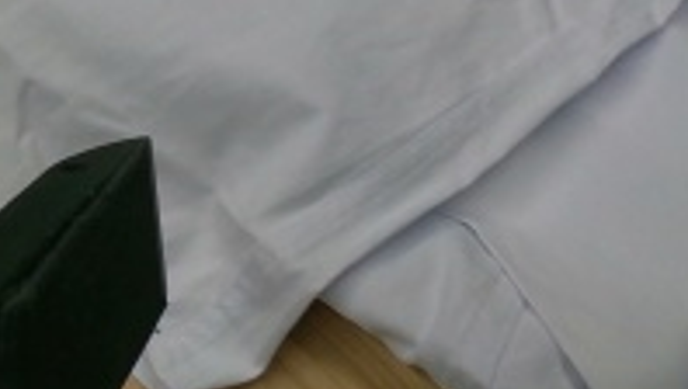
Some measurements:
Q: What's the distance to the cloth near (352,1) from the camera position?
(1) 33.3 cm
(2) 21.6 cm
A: 2
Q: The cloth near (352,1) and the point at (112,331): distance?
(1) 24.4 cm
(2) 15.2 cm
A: 2
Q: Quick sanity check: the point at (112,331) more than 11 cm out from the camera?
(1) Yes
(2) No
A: 2
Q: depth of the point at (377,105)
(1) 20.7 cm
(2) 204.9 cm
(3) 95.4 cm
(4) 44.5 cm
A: 1
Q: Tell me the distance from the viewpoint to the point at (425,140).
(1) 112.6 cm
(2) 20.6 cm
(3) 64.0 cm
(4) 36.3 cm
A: 2
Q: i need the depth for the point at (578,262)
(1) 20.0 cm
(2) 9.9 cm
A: 1
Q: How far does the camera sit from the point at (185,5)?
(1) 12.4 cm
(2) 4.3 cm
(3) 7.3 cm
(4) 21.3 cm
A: 4
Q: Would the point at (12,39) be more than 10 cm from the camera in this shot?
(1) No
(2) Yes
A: 2
